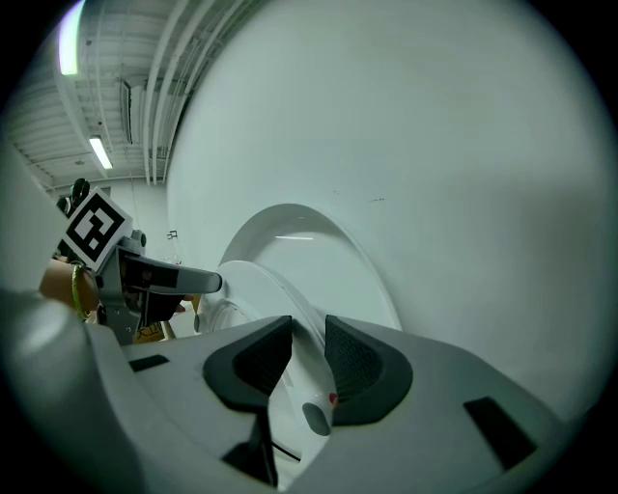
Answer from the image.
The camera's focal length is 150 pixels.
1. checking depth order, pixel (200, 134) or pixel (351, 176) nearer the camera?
Pixel (351, 176) sits closer.
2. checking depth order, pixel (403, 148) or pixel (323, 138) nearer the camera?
Pixel (403, 148) sits closer.
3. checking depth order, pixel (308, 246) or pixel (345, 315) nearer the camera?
Pixel (345, 315) sits closer.
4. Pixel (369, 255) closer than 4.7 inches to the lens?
No.
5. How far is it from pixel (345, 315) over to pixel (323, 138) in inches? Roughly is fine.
That's roughly 11 inches.
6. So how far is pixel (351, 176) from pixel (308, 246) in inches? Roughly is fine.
5 inches or so.
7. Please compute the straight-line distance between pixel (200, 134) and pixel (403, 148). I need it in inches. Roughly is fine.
approx 45 inches
